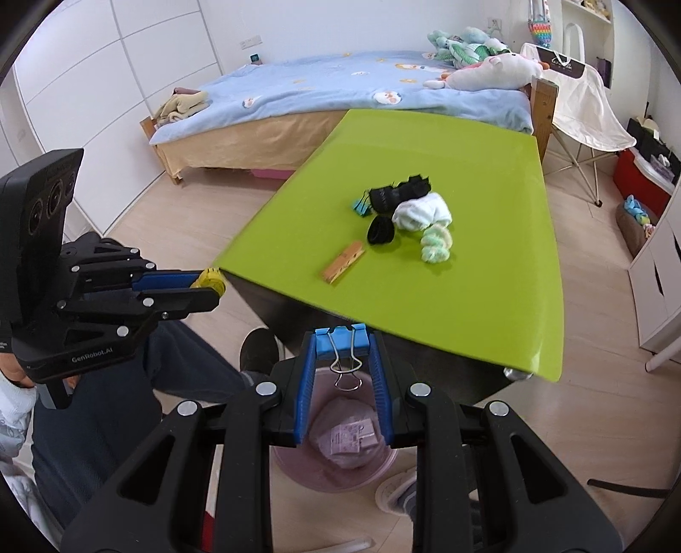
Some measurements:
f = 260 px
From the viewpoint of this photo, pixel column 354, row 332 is 12.7 cm away.
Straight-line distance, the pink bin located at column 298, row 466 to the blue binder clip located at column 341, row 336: 38.0 cm.
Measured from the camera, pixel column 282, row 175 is 114.7 cm away.
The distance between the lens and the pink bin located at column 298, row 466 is 35.4 cm.
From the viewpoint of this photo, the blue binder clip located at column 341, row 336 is 12.5 cm away.
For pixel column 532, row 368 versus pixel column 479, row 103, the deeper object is pixel column 479, row 103.
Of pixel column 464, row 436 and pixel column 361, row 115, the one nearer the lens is pixel column 464, row 436.
